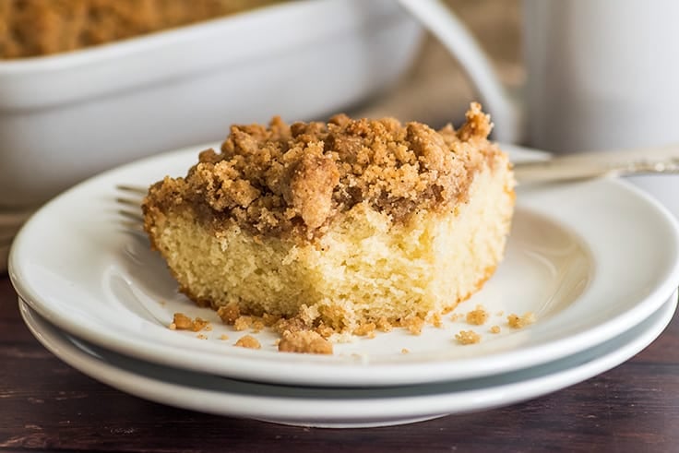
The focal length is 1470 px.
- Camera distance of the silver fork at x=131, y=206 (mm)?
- 493mm
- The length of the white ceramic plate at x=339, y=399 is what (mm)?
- 153mm
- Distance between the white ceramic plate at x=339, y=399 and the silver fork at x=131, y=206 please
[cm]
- 15cm
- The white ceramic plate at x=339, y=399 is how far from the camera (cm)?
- 37cm
